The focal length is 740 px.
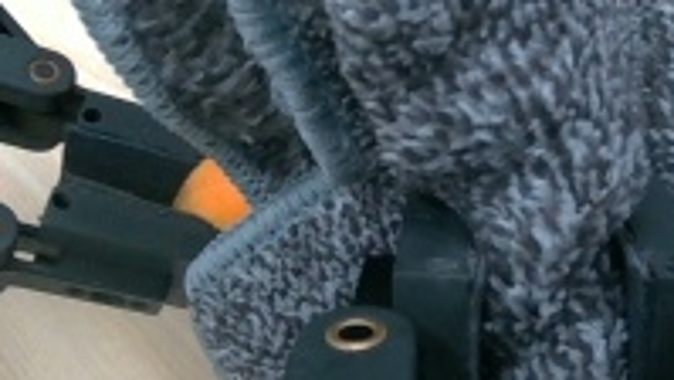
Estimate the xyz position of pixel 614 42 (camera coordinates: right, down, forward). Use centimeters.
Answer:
(3.0, -1.6, 7.5)

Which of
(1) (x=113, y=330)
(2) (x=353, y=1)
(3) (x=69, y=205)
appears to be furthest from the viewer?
(1) (x=113, y=330)

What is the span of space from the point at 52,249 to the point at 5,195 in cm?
14.1

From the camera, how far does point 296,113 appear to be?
0.085m

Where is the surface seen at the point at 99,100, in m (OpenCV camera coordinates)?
(-0.044, -0.017, 0.150)

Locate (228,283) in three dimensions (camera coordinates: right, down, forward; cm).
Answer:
(-1.3, 1.2, 9.8)

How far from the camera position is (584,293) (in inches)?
3.08

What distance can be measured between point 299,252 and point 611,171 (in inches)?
1.55

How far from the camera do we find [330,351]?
0.227ft

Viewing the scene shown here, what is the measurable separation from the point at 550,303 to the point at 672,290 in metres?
0.013

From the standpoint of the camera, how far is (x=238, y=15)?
3.11 inches

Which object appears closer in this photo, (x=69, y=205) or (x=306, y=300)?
(x=306, y=300)

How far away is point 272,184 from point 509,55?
3.9 cm

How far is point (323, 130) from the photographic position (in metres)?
0.086

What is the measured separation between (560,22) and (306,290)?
0.148 feet

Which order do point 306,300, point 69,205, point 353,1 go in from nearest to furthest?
1. point 353,1
2. point 306,300
3. point 69,205

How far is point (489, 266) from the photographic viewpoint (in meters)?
0.079

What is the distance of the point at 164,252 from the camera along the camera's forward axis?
0.434 ft

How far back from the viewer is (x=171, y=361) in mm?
218

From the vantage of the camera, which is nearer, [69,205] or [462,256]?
[462,256]

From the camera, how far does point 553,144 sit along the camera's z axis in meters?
0.075

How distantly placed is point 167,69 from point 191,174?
5.6 cm
